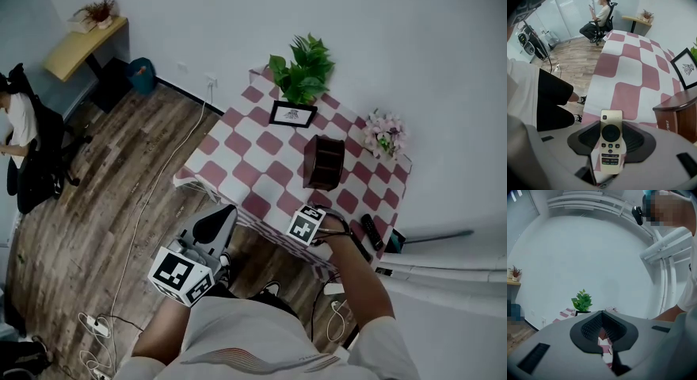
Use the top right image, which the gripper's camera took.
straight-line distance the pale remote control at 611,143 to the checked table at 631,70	184 mm.
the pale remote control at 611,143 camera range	94 mm.
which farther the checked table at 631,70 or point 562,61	Point 562,61.
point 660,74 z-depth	121 mm.
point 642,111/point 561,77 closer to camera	Point 642,111.
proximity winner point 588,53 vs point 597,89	Point 597,89.
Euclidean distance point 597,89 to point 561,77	1487 mm.
